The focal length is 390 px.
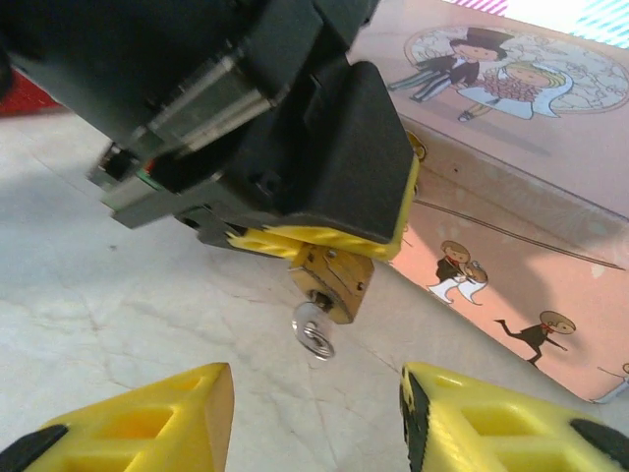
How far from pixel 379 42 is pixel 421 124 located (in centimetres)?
9.8

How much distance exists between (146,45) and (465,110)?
5.26 inches

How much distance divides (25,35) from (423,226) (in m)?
0.15

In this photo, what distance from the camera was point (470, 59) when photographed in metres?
0.20

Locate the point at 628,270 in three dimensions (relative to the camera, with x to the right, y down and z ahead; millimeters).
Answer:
(103, 11, 123)

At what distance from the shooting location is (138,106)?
3.25 inches

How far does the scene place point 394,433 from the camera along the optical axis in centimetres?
16.0

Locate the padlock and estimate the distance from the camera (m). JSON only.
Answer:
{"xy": [333, 287], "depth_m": 0.129}

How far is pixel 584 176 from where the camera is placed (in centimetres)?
13.4

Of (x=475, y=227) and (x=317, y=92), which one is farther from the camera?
(x=475, y=227)

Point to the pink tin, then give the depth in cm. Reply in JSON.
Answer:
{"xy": [531, 197], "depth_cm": 13.4}

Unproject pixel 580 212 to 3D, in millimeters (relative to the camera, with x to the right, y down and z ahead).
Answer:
(89, -8, 125)

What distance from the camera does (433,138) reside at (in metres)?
0.15

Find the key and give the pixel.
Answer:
[314, 333]

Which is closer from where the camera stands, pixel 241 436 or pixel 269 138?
pixel 269 138

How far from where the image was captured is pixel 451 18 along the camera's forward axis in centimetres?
25.6

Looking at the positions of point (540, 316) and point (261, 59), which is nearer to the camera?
point (261, 59)

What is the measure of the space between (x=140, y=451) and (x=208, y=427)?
0.069 feet

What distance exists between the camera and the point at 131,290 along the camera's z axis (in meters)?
0.21

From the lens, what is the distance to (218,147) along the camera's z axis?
0.09 meters
